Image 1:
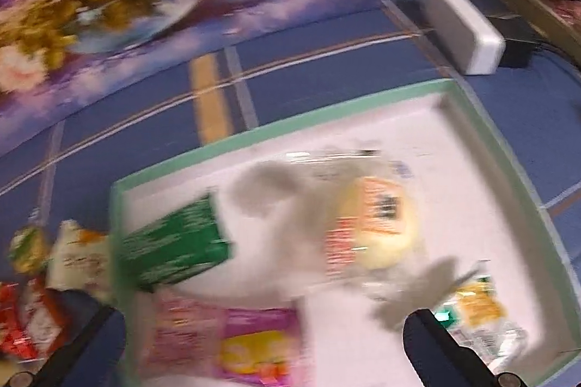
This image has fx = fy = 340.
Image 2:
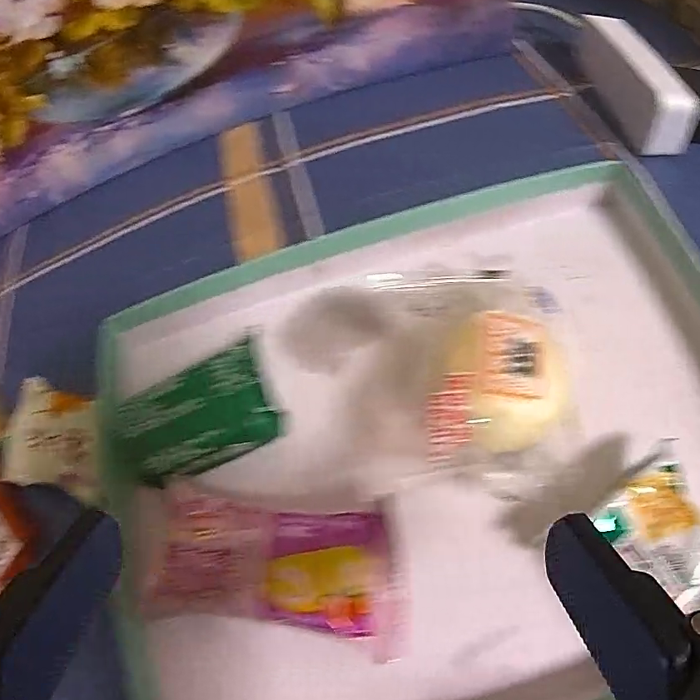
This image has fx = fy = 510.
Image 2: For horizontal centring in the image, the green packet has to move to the right.
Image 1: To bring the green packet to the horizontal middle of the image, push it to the right.
